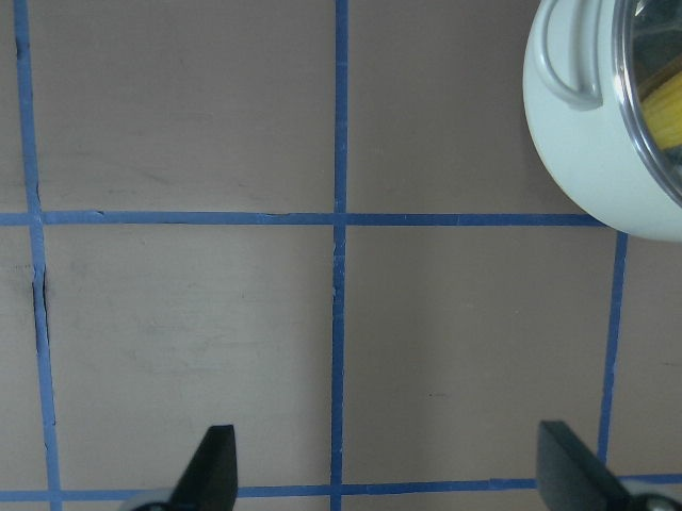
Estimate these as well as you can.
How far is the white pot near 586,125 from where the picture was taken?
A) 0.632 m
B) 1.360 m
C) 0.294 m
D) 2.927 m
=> C
